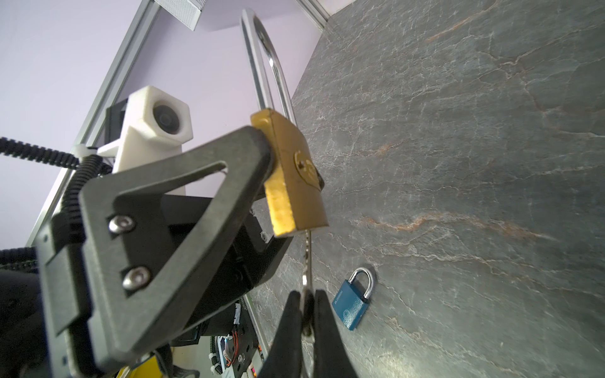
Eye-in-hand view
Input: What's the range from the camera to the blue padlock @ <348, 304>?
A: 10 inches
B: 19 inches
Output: A
